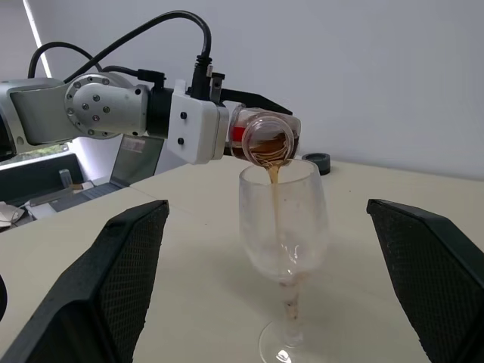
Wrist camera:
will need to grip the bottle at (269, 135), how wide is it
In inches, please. 2.3 in
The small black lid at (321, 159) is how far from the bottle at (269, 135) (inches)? 18.0 in
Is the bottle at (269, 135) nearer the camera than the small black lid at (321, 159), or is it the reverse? the bottle
